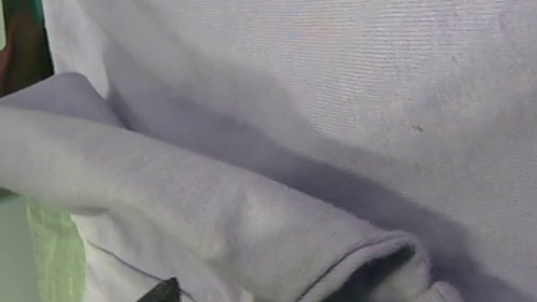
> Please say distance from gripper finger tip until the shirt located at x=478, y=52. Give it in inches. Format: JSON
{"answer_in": 3.3}
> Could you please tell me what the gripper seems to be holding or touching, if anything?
A dark tip at the bottom edge, possibly the gripper's, appears to be touching the pale greyish-lavender cloth.
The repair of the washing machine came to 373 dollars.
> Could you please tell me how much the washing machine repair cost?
373 dollars
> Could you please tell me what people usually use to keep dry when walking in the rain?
An umbrella or a raincoat
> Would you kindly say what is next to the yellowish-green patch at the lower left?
The pale greyish-lavender cloth is next to the yellowish-green patch.
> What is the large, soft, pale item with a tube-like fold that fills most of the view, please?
A cloth garment, probably a shirt
